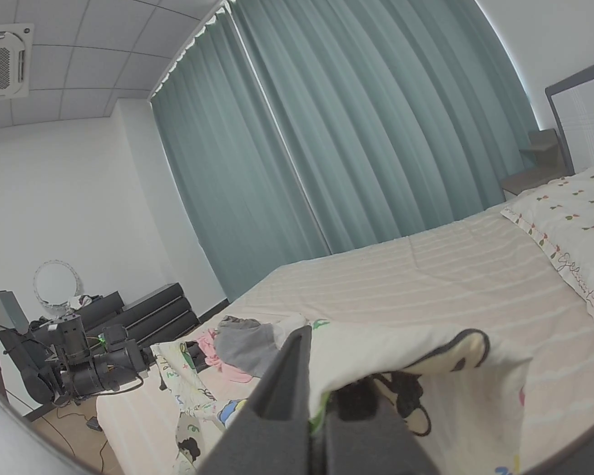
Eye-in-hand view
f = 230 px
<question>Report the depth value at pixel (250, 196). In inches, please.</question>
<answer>82.5 in</answer>
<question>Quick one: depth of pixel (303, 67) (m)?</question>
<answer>1.440 m</answer>
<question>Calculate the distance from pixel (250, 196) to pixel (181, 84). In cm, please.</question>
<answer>156.9 cm</answer>
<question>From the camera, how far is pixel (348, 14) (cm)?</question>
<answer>112.8 cm</answer>
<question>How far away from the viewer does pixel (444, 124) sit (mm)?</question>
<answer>1148 mm</answer>
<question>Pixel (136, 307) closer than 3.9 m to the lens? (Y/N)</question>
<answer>Y</answer>
